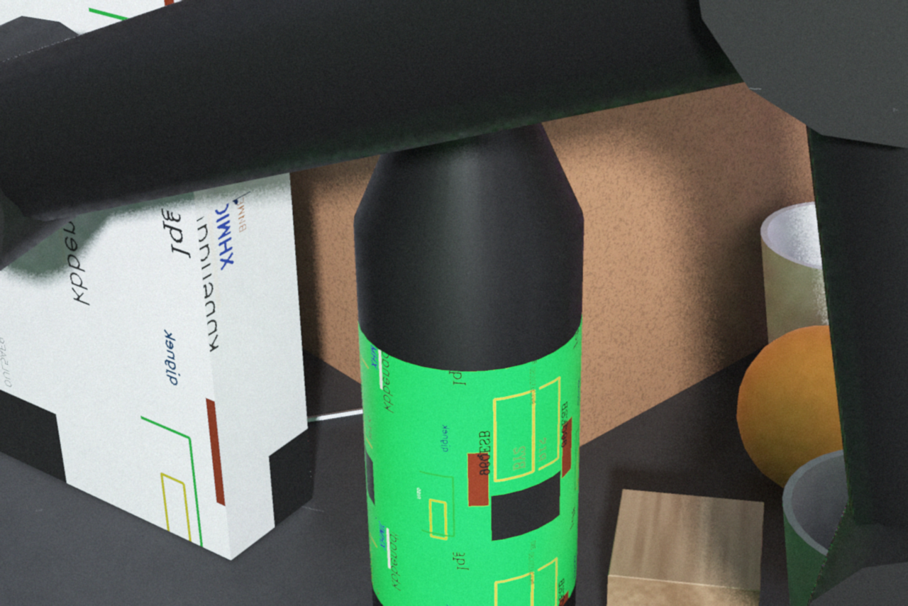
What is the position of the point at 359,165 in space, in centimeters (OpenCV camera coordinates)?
(-4.2, -6.2, 75.7)

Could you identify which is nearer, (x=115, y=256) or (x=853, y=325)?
(x=853, y=325)

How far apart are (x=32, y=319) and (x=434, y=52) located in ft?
1.275

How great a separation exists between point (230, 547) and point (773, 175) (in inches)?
12.11

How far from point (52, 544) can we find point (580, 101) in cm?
42.6

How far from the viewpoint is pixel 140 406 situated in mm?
692

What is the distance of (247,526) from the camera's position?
70.2 centimetres

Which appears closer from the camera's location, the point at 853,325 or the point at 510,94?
the point at 853,325

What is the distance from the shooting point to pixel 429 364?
0.542 m

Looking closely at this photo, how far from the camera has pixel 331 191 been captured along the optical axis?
782 mm

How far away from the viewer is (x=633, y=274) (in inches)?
29.52

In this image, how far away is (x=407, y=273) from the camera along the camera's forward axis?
53.0 centimetres

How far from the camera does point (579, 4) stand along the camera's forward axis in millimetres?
339

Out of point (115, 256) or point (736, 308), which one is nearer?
point (115, 256)

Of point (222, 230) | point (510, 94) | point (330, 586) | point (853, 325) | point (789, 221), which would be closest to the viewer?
point (853, 325)

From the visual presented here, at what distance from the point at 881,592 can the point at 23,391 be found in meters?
0.485

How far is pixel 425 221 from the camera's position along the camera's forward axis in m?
0.524

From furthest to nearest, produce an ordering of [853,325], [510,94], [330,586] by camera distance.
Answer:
[330,586]
[510,94]
[853,325]

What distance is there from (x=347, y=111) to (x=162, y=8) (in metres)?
0.086

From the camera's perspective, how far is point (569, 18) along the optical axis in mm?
343

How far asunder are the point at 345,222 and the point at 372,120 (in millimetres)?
384

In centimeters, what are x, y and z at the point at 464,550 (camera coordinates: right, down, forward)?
(0.4, 8.4, 57.6)

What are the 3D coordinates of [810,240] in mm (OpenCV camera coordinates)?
(170, -30, 806)
